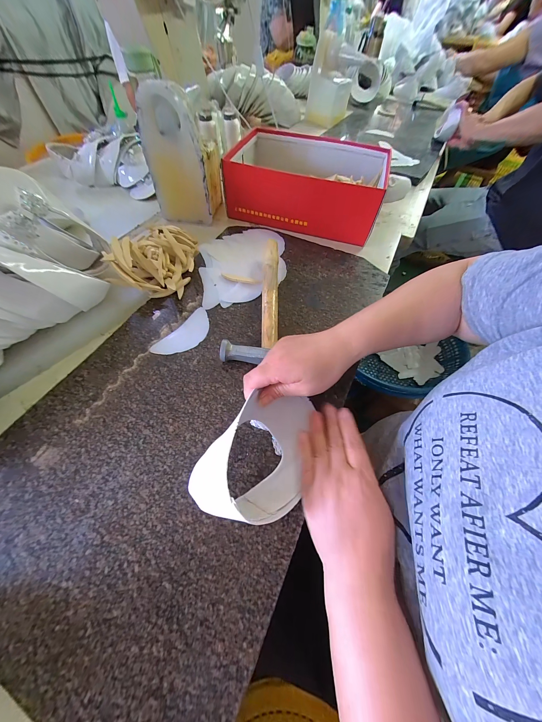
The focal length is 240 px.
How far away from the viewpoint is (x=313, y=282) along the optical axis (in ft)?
1.391

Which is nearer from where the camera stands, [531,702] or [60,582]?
[531,702]

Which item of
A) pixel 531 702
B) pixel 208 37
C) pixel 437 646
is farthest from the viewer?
pixel 208 37

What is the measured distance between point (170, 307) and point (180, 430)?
0.666 ft

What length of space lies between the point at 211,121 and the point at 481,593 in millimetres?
976

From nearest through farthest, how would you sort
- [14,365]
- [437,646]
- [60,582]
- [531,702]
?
[531,702], [437,646], [60,582], [14,365]

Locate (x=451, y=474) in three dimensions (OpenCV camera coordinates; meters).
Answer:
(0.136, 0.085, 0.179)

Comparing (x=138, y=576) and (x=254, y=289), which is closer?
(x=138, y=576)

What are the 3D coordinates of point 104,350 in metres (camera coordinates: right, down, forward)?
(-0.234, -0.015, 0.334)

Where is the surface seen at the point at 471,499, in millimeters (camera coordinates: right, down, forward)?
(138, 96, 164)

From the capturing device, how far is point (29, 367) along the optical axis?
31.7cm

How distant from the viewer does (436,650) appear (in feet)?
0.489

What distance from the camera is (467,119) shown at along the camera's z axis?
803mm

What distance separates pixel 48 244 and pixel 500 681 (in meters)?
0.594

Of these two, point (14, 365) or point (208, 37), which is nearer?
point (14, 365)

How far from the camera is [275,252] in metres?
0.402

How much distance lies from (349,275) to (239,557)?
44.2 centimetres

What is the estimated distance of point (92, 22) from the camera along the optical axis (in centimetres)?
154.6

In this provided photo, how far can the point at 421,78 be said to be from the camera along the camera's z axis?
134.4 centimetres

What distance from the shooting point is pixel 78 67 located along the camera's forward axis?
1600mm

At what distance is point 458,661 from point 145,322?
1.441ft

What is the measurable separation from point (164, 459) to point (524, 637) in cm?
28.6

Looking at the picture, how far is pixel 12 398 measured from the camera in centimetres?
30.9
